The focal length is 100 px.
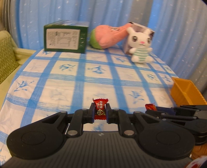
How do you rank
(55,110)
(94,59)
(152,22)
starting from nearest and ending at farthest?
1. (55,110)
2. (94,59)
3. (152,22)

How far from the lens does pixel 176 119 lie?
102 mm

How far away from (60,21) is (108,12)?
37.4 cm

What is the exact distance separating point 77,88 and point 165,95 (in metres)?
0.327

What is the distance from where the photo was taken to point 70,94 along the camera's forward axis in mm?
245

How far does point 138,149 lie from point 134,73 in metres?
0.370

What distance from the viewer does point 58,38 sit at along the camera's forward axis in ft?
1.197

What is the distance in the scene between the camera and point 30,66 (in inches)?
11.37

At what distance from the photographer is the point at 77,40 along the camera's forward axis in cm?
38.4

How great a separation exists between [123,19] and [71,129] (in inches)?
29.70

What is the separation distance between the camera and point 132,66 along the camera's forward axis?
0.422 m

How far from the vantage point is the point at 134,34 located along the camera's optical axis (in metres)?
0.407

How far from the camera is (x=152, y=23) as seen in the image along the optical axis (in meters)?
0.589

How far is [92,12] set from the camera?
0.598 metres

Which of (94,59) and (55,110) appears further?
(94,59)

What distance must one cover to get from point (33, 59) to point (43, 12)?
0.662 metres

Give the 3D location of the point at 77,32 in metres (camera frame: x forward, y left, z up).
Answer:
(0.362, 0.101, 0.208)

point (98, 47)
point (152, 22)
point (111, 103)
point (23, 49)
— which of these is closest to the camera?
point (111, 103)

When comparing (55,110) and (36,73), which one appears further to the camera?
(36,73)

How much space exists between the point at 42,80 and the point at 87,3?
2.237ft

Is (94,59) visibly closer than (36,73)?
No

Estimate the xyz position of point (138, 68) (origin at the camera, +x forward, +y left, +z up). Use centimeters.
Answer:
(42.7, -17.6, 6.4)

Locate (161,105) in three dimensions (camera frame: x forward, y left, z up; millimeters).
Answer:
(277, -209, -80)
